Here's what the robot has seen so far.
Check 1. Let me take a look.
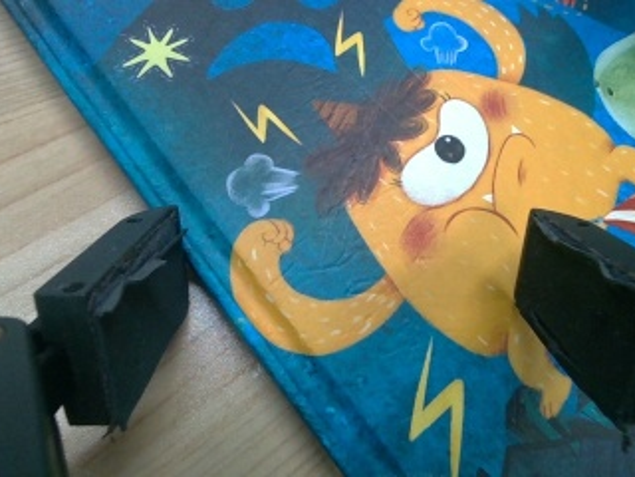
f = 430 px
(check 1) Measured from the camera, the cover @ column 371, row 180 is 10.6 cm away.
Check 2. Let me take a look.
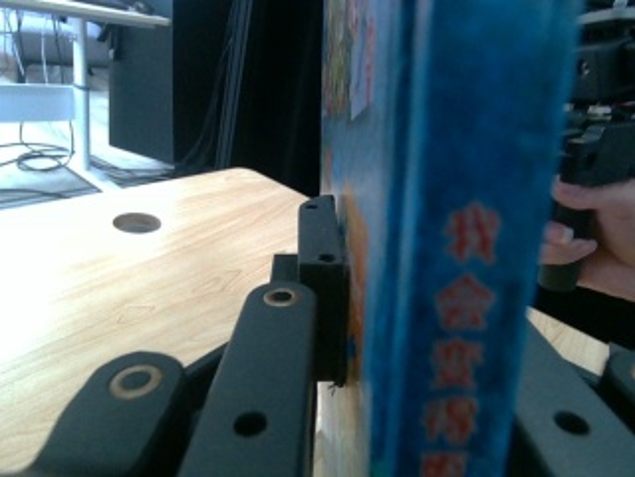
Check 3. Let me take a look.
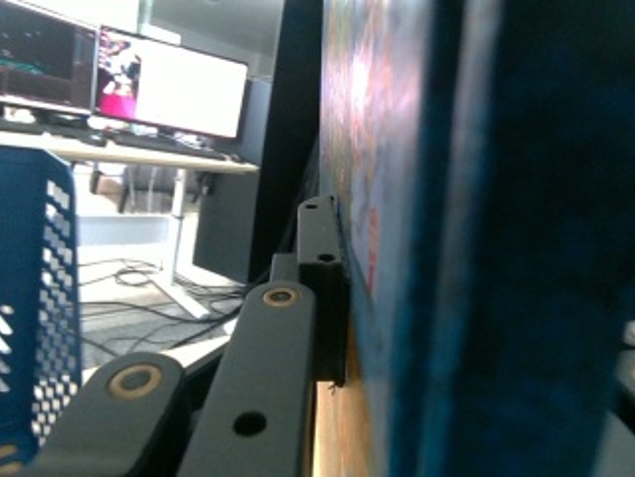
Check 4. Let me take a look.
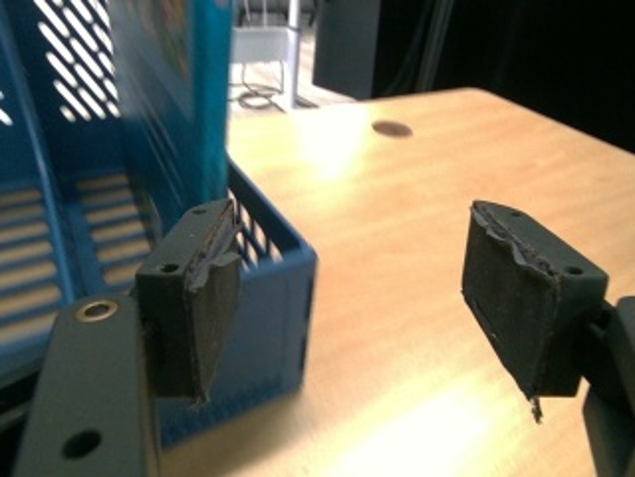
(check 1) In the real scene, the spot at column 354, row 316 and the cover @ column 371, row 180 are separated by 3.4 cm, point to point.
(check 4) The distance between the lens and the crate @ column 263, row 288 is 16.4 cm.
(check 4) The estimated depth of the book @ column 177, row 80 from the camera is 15.0 cm.
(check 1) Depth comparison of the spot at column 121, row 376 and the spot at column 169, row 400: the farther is the spot at column 169, row 400.
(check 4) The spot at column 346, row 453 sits 19.6 cm from the camera.
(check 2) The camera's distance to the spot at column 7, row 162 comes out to 191.8 cm.
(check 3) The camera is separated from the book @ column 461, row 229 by 4.3 cm.
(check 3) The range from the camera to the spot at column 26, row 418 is 39.7 cm.
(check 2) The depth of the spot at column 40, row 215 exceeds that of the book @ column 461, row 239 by 40.5 cm.
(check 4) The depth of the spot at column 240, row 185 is 21.5 cm.
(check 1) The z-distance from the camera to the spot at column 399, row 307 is 9.6 cm.
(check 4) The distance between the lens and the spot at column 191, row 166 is 14.8 cm.
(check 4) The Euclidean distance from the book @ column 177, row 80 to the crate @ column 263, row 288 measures 8.0 cm.
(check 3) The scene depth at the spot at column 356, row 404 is 7.9 cm.
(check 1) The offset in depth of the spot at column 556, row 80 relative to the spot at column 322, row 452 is 4.5 cm.
